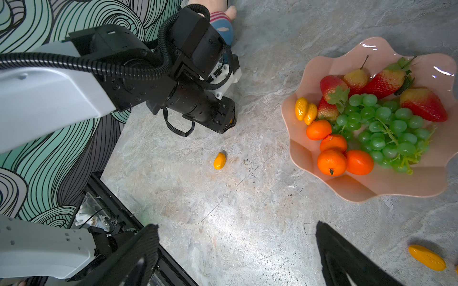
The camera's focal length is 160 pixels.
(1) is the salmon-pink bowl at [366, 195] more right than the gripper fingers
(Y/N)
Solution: Y
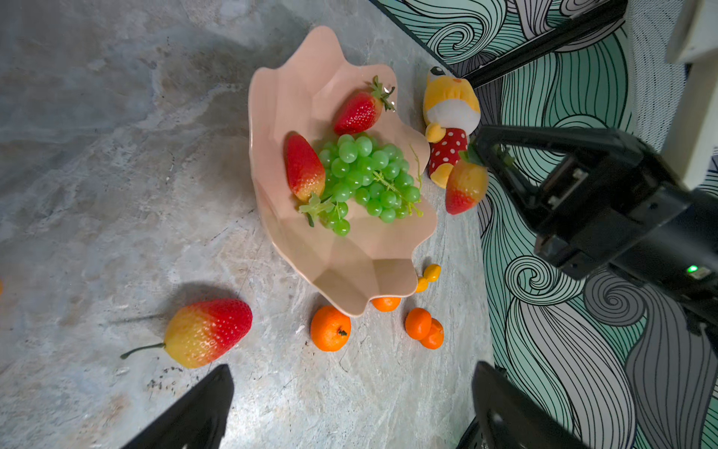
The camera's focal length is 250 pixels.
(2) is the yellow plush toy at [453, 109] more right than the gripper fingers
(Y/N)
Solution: Y
